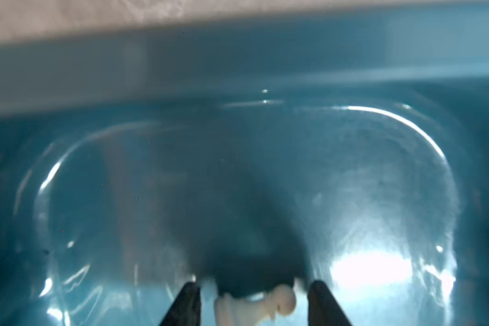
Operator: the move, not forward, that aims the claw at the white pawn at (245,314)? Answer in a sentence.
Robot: The horizontal and vertical correction to target the white pawn at (245,314) is 0.2cm to the left and 0.7cm down.
